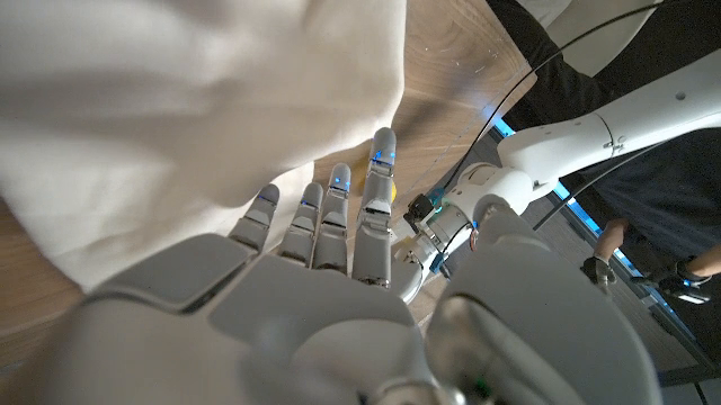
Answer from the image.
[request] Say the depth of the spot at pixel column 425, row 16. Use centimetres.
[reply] 24.0 centimetres
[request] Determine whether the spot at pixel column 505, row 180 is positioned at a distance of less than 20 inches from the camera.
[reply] yep
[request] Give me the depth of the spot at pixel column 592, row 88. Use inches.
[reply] 28.1 inches
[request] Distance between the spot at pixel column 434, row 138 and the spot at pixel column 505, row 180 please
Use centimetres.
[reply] 20.5 centimetres
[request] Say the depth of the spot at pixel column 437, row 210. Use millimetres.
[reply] 352 millimetres
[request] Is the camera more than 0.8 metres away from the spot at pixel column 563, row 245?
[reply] yep
